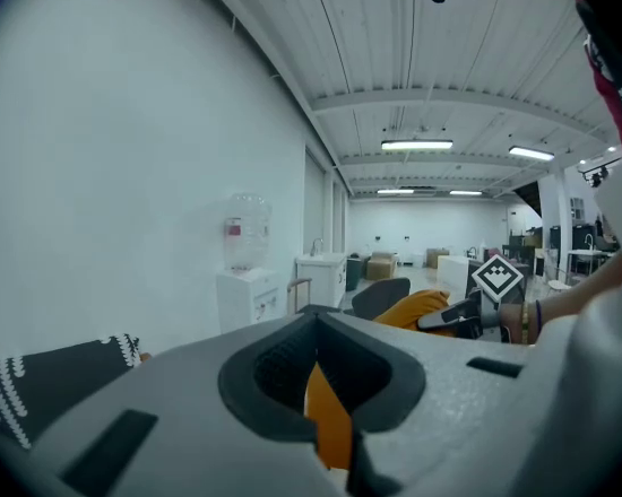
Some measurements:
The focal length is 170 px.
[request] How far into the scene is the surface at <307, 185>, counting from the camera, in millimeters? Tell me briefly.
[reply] The camera sees the surface at <307, 185> at a depth of 2750 mm.
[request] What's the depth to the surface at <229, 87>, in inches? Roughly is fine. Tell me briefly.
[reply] The range from the camera to the surface at <229, 87> is 33 in.
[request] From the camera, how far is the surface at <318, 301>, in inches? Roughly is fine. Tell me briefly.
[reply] Seen from the camera, the surface at <318, 301> lies at a depth of 78 in.
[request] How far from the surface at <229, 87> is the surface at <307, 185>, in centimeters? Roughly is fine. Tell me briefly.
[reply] The surface at <307, 185> and the surface at <229, 87> are 199 cm apart.
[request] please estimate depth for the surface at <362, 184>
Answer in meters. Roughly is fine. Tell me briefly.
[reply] The range from the camera to the surface at <362, 184> is 4.71 m.
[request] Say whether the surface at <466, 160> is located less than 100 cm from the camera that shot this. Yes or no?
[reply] No.
